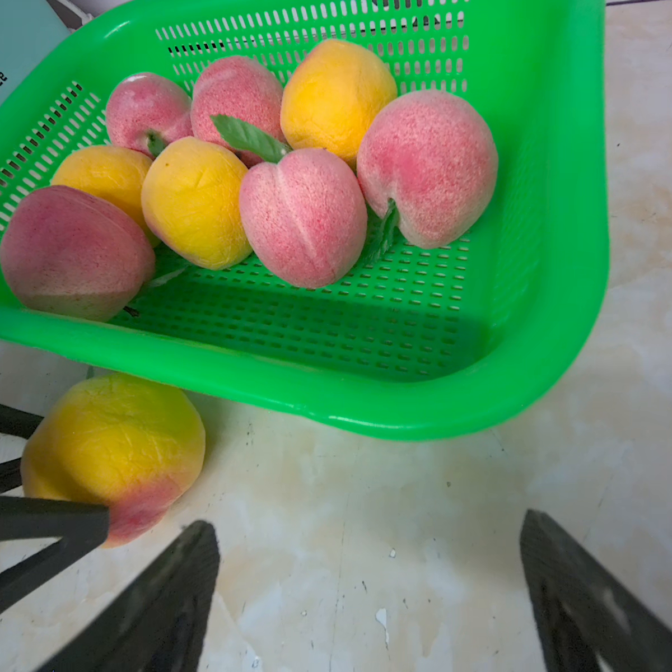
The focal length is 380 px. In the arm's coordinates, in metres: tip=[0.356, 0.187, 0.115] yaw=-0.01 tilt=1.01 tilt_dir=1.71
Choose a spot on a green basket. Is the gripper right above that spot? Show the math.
Green basket: pixel (419, 351)
Spot straight below the gripper: (419, 552)
Offset right in the image ≈ 0.007 m
Offset up in the image ≈ 0.096 m
Image right, in the arm's axes = (cos(yaw), sin(yaw)) = (cos(-0.01), sin(-0.01)) = (1.000, -0.010)
Image up, in the arm's axes = (-sin(yaw), cos(yaw)) = (0.010, 1.000)
Move = offset right × image right + offset up × image up = 0.007 × (1.000, -0.010) + 0.096 × (0.010, 1.000) = (0.008, 0.096) m
New position = tip + move = (0.356, 0.187) + (0.008, 0.096) = (0.364, 0.283) m
Distance to move = √(0.008² + 0.096²) = 0.096 m
Lined up (within 0.02 m)? 0.096 ≥ 0.02, so no
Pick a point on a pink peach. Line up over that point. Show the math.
Pink peach: pixel (427, 155)
Spot straight below the gripper: (419, 552)
Offset right in the image ≈ 0.023 m
Offset up in the image ≈ 0.164 m
Image right, in the arm's axes = (cos(yaw), sin(yaw)) = (cos(-0.01), sin(-0.01)) = (1.000, -0.010)
Image up, in the arm's axes = (-sin(yaw), cos(yaw)) = (0.010, 1.000)
Move = offset right × image right + offset up × image up = 0.023 × (1.000, -0.010) + 0.164 × (0.010, 1.000) = (0.025, 0.164) m
New position = tip + move = (0.356, 0.187) + (0.025, 0.164) = (0.381, 0.351) m
Distance to move = √(0.025² + 0.164²) = 0.166 m
Lined up before moving (within 0.02 m)? 0.166 ≥ 0.02, so no
